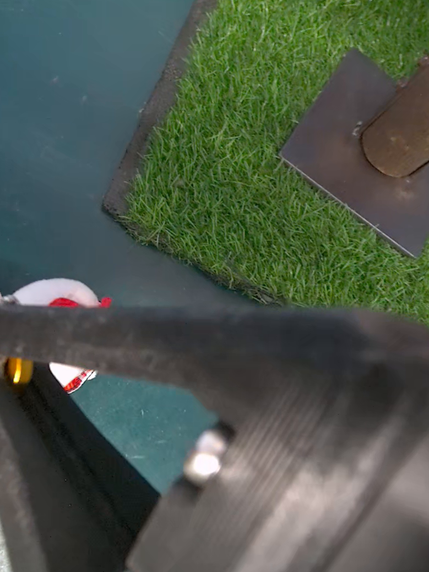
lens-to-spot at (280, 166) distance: 31.7 cm
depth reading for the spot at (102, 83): 30.4 cm
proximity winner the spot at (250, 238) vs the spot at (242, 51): The spot at (250, 238)
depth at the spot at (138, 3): 33.3 cm
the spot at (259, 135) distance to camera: 31.9 cm
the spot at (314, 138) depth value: 32.8 cm
